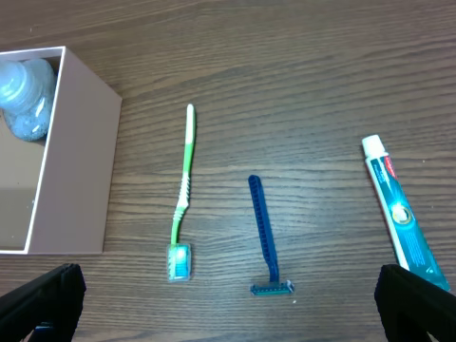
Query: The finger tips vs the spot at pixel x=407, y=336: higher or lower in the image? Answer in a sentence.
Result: In the image, the finger tips appear higher than the spot at pixel x=407, y=336.
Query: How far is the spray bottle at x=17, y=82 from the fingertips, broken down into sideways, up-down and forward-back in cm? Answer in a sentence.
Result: It needs 17.0 cm to the left, 3.3 cm up and 18.3 cm forward.
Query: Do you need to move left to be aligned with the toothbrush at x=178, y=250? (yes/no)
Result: yes
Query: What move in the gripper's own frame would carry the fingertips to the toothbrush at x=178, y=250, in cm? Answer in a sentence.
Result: The fingertips will meet the toothbrush at x=178, y=250 after a gripper-frame move of 4.8 cm to the left, 12.7 cm down and 17.1 cm forward.
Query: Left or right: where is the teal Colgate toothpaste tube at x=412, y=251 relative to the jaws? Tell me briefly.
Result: Easy: right.
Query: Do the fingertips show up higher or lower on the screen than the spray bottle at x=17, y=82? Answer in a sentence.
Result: In the image, the fingertips appear lower than the spray bottle at x=17, y=82.
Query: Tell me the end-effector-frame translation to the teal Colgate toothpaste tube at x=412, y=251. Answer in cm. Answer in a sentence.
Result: In the tool frame, the offset from the fingertips to the teal Colgate toothpaste tube at x=412, y=251 is 16.0 cm to the right, 10.1 cm down and 13.9 cm forward.
